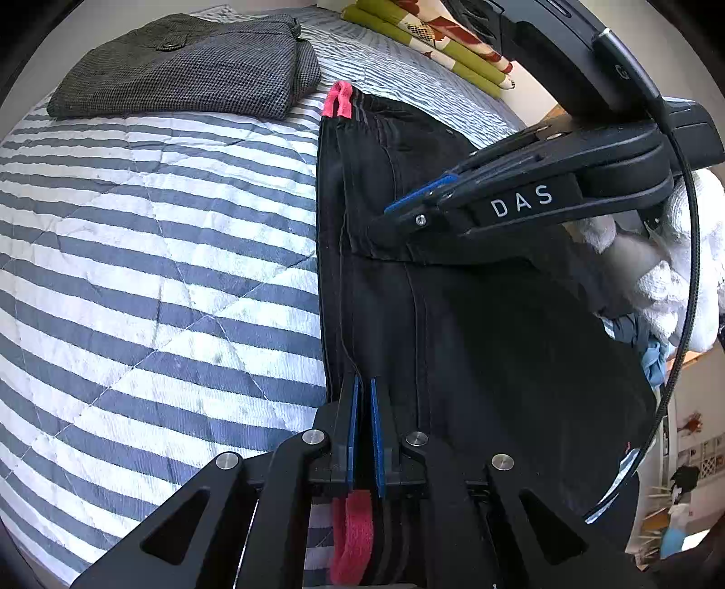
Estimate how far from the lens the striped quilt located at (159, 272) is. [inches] 4.2 in
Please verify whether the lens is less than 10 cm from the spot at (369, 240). No
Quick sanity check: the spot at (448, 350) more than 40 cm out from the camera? No
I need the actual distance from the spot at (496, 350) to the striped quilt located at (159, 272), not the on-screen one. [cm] 20.2 cm
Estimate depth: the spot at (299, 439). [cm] 7.6 cm
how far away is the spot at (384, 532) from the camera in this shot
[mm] 92 mm
